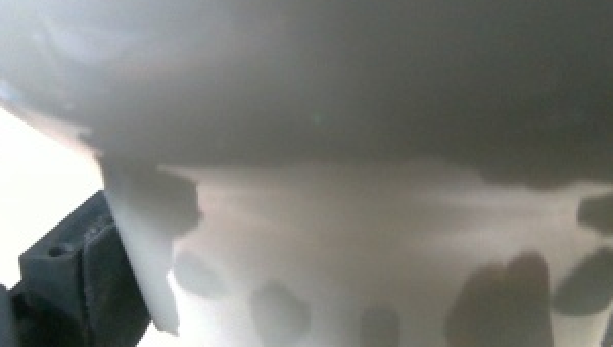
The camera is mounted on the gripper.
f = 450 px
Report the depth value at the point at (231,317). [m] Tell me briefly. Maybe 0.06 meters.
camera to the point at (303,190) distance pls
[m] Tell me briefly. Depth: 0.05 meters.
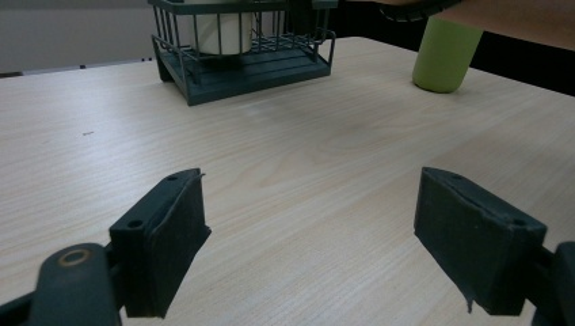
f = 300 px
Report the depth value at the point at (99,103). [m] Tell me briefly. Maybe 0.33 meters.
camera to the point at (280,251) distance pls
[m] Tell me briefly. Depth: 0.18 meters.
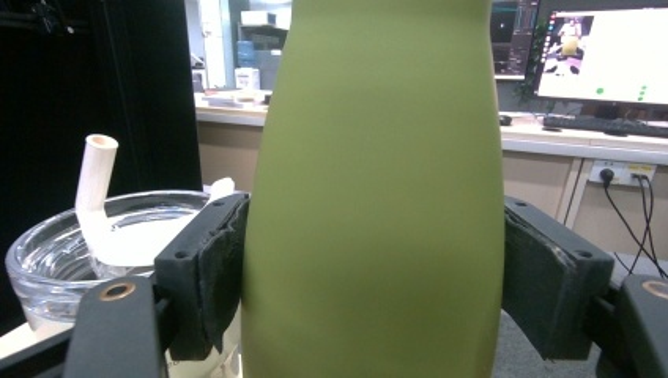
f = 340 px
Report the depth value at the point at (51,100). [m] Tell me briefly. Maybe 1.08 meters.
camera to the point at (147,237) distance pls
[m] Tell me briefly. Depth: 0.17 meters.
